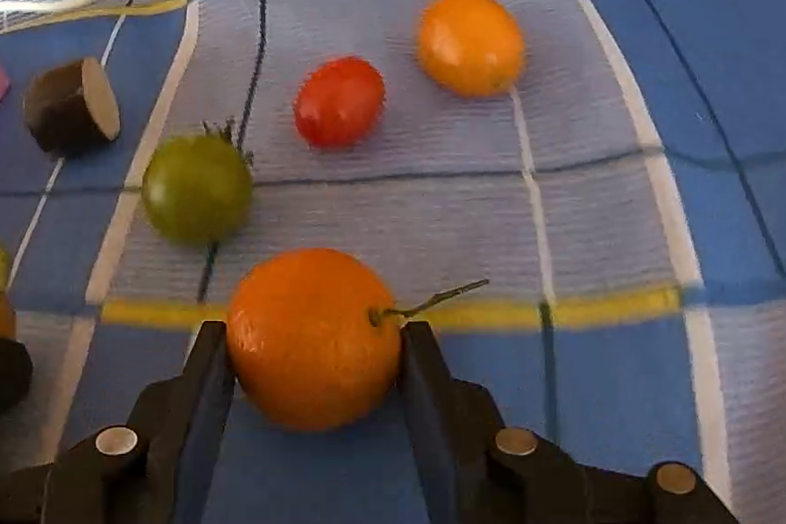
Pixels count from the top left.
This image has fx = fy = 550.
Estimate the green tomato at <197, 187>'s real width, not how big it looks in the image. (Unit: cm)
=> 3.4cm
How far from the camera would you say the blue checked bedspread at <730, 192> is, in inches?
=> 5.3in
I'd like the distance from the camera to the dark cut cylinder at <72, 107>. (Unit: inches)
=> 7.2in
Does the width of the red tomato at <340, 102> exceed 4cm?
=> no
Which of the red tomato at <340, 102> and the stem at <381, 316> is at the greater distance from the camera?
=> the red tomato
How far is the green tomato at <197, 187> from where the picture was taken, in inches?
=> 5.8in
